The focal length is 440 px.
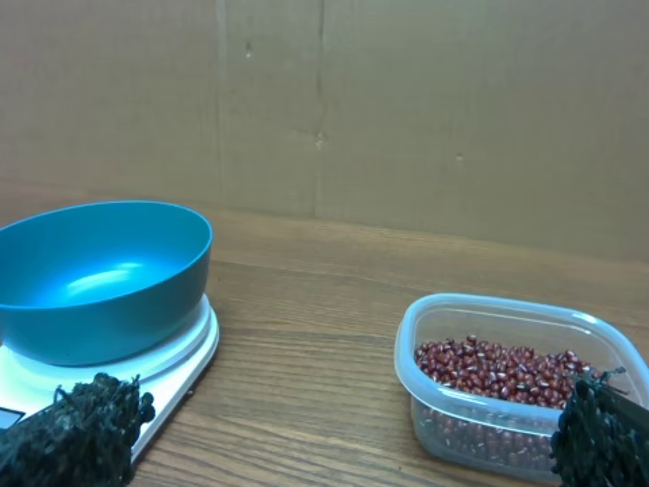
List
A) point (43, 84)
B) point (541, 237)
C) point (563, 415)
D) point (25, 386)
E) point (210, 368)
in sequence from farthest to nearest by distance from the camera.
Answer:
point (43, 84)
point (541, 237)
point (210, 368)
point (25, 386)
point (563, 415)

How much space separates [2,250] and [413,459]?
33.7 cm

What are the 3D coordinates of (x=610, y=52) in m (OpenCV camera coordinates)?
(0.325, -0.218, 0.472)

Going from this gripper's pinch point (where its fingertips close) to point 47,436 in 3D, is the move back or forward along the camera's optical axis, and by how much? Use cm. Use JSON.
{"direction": "back", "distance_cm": 2.5}

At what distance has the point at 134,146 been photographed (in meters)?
0.676

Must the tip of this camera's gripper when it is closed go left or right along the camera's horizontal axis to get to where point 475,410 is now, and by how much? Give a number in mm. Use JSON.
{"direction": "right", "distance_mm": 78}

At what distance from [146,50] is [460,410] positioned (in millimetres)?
605

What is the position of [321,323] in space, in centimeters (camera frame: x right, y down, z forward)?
(-0.2, 7.6, 41.9)

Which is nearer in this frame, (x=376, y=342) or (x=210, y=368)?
(x=210, y=368)

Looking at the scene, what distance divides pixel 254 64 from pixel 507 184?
368mm

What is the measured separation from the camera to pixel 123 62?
2.058 ft

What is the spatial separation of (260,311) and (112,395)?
353 millimetres

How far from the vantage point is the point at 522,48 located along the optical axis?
1.621ft

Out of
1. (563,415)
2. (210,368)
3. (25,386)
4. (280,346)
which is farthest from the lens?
(280,346)

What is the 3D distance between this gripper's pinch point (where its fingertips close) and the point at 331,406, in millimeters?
249

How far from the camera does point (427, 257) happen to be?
544mm

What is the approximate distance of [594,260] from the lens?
0.546m

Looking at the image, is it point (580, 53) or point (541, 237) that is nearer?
point (580, 53)

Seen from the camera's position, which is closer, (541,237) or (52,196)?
(541,237)

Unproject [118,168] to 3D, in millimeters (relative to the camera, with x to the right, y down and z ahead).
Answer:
(-318, -116, 699)

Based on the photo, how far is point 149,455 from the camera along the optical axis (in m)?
0.291

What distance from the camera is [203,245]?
14.56 inches

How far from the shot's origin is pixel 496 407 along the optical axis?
0.234 metres

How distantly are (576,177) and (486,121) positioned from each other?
0.137m

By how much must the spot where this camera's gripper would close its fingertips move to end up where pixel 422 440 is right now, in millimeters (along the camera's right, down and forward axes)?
(59, 96, 192)

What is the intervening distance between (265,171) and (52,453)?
585mm

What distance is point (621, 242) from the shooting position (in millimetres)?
549
